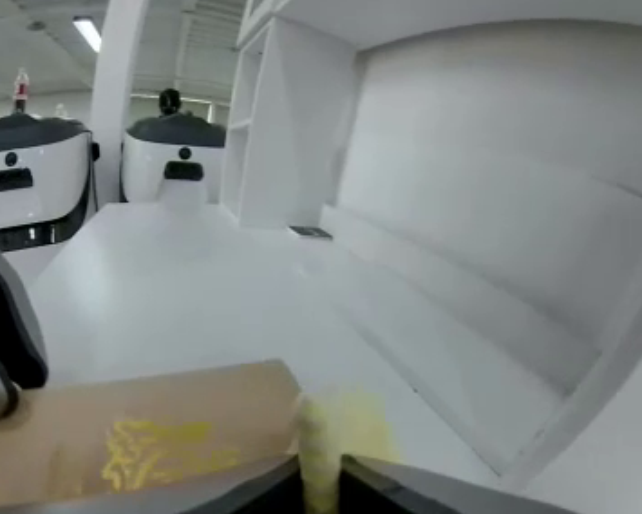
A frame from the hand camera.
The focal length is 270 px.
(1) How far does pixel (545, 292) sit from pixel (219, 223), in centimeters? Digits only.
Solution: 68.7
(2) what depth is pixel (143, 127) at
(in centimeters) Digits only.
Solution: 107.0
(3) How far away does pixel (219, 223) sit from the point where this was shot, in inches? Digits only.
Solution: 27.0
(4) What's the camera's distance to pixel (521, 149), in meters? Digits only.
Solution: 0.362
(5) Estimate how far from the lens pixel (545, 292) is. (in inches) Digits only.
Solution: 12.3
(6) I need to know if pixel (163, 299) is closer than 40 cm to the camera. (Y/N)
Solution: Y
